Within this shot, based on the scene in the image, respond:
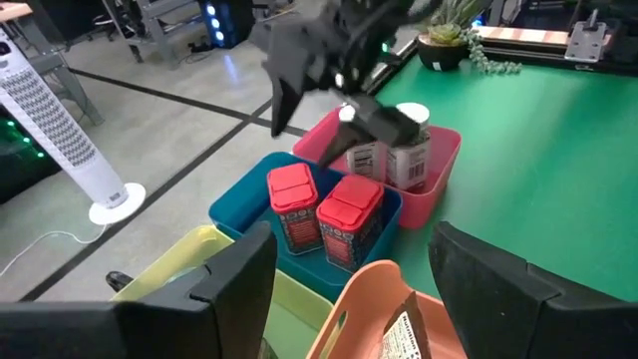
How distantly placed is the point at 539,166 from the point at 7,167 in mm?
2898

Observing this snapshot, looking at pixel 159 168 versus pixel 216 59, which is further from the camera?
pixel 216 59

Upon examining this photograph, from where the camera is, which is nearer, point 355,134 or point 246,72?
point 355,134

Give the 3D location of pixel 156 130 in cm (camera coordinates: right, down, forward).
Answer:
(-126.7, -39.7, 245.7)

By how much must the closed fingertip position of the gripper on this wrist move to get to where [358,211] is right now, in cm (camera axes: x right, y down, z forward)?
(2.6, 1.0, 20.7)

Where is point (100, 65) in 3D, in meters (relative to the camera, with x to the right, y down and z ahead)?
(-2.584, -1.361, 3.728)

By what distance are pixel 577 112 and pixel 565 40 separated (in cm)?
27.1

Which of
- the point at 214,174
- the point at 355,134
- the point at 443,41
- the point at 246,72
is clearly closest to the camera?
the point at 355,134

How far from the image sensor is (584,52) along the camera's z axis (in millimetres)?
602

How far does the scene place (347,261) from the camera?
0.35 meters

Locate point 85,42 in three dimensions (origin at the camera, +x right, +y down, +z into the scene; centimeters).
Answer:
(-332.0, -196.0, 448.5)

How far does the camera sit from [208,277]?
0.219 feet

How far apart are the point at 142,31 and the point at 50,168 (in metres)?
1.89

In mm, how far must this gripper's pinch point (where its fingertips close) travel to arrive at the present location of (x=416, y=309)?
131

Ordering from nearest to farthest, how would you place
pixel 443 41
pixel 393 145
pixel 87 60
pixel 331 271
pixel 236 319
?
pixel 236 319 < pixel 393 145 < pixel 331 271 < pixel 443 41 < pixel 87 60

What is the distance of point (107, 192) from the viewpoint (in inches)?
71.21

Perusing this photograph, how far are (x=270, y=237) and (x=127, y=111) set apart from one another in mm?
3210

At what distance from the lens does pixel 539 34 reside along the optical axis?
73.9 centimetres

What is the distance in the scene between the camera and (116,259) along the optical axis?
1.60 meters

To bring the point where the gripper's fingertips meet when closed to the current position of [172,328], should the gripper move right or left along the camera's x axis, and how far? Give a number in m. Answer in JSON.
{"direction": "left", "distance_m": 0.031}

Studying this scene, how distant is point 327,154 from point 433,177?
0.18 metres

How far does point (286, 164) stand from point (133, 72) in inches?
148.15

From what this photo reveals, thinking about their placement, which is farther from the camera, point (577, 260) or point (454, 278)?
point (577, 260)

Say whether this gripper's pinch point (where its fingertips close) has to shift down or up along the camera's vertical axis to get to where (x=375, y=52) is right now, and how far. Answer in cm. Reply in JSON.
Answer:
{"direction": "up", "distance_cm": 12.5}

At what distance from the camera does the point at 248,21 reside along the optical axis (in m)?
3.54

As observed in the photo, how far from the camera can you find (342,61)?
0.26 m

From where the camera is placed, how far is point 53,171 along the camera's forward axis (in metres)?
2.32
